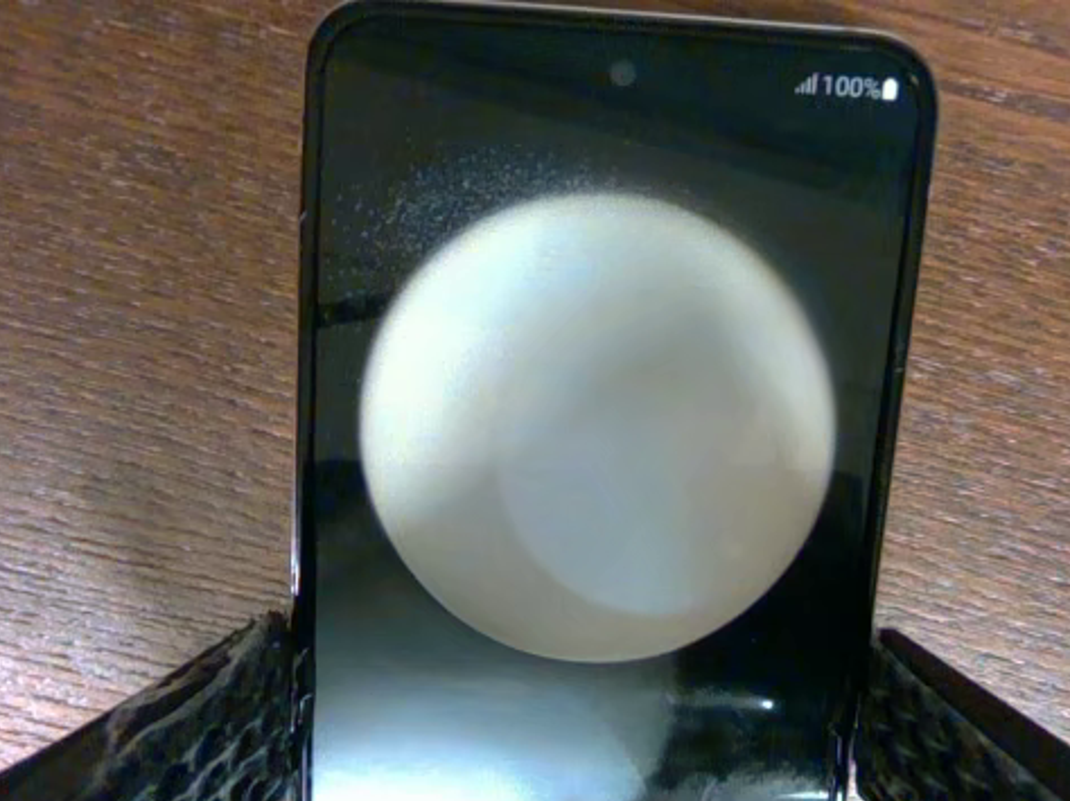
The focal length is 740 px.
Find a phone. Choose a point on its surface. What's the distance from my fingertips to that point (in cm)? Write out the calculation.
Where the fingertips would meet: pixel (580, 666), depth ≈ 9.5 cm
Phone: pixel (615, 195), depth ≈ 8.2 cm
Forward = object depth − fingertip depth = 8.2 − 9.5 = -1.3 cm
Right of the fingertips ≈ 0.4 cm
Down from the fingertips ≈ -5.7 cm
Total distance = √(forward² + right² + down²) = √((-1.3)² + 0.4² + (-5.7)²) = 5.9 cm
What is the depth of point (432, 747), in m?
0.091
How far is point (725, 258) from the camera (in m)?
0.081
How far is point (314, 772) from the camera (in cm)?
9.2
